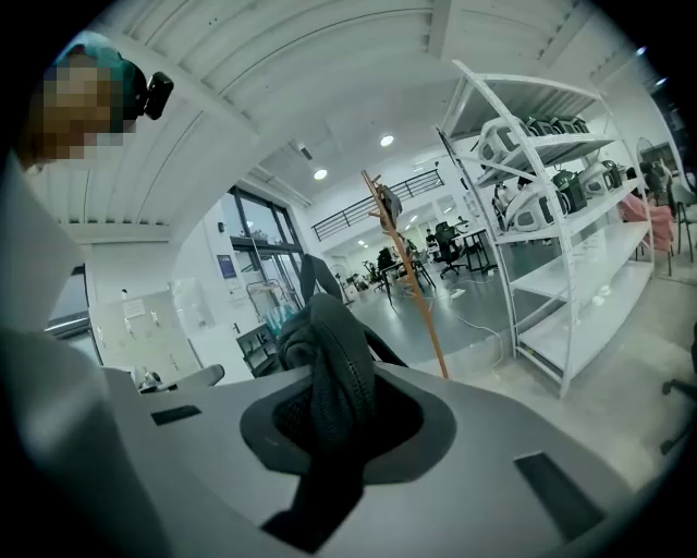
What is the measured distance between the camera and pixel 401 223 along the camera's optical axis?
615.4 cm

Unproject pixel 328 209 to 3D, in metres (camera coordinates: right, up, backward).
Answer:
(-0.982, 2.990, -6.600)

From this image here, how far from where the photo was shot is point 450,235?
9.985 feet

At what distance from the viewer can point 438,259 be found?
133.72 inches

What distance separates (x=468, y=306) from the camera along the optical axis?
1.720 metres

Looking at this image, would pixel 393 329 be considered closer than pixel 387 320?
Yes

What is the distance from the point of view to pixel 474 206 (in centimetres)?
426.3

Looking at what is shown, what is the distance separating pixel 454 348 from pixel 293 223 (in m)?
6.343

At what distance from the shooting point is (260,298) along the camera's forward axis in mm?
3295

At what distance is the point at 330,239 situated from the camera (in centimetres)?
669.6

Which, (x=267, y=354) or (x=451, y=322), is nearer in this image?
(x=451, y=322)

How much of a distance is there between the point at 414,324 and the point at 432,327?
4.368 ft

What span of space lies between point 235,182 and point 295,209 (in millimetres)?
5080

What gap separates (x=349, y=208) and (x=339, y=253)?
189.4 centimetres

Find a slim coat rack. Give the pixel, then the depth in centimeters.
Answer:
(412, 278), 87.6 centimeters

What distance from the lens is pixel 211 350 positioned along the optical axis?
1447 mm

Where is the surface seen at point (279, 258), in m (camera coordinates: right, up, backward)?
(-2.180, 0.651, -4.701)

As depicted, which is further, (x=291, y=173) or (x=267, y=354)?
(x=291, y=173)

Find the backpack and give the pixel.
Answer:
(332, 376)
